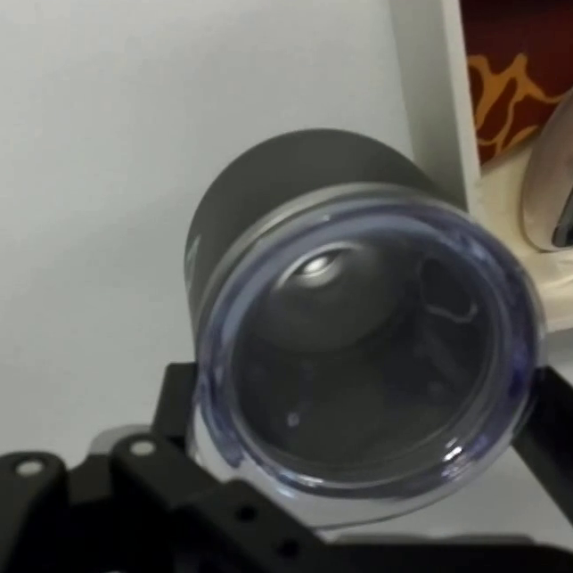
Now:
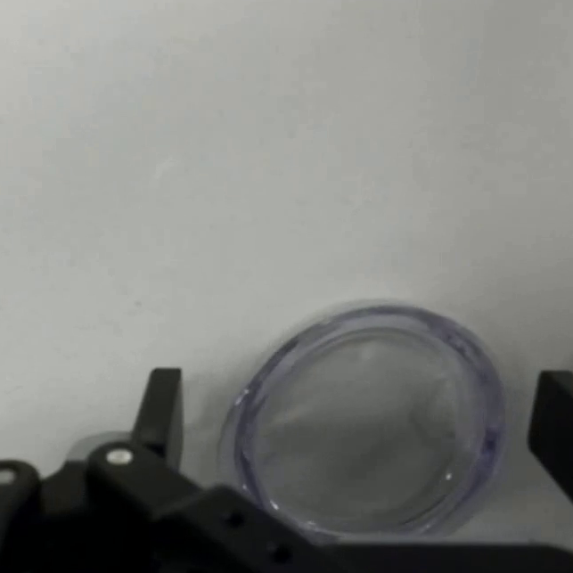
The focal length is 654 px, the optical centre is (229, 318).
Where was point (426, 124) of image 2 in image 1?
out of view
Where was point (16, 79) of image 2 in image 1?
out of view
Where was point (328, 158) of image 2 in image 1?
out of view
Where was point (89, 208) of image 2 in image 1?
out of view
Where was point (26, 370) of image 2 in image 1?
out of view
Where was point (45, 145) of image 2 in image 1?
out of view
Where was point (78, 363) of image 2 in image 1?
out of view
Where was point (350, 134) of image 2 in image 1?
out of view
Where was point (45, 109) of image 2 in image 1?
out of view
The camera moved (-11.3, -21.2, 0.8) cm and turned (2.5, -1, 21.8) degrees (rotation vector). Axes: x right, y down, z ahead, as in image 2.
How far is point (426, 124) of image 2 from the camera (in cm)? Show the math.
Same point in image 1: out of view, so can't triangulate
Estimated depth ≈ 16.1 cm
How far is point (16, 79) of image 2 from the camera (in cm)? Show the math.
Same point in image 1: out of view, so can't triangulate
Estimated depth ≈ 14.8 cm
